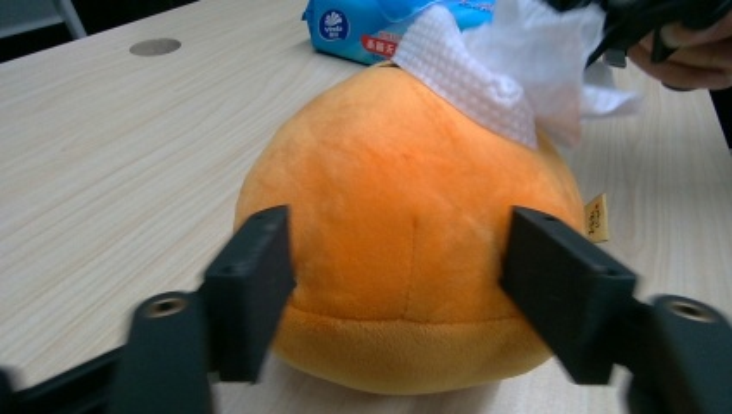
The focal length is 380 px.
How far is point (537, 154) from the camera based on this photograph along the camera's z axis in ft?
0.333

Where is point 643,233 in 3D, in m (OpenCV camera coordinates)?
(0.161, 0.015, 0.216)

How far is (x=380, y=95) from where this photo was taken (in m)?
0.099

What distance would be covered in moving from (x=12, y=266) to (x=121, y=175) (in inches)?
2.96

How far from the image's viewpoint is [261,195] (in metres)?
0.100

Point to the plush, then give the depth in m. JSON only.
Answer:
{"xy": [406, 192], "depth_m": 0.089}

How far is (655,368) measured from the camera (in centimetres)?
5.8

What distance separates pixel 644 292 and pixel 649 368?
0.157 metres

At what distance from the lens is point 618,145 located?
0.282 meters

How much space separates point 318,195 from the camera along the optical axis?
92 mm

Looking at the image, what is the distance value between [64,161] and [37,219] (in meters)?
0.056

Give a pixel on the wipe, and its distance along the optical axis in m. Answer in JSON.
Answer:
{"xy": [508, 59], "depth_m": 0.103}

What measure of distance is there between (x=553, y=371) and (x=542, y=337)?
9.3 centimetres

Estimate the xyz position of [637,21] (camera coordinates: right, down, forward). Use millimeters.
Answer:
(98, -67, 135)

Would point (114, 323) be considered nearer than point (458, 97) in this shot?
No

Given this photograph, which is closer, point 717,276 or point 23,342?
point 23,342

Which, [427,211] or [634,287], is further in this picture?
[427,211]

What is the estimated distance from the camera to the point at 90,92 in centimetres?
31.4

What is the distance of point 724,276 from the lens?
19.5 cm
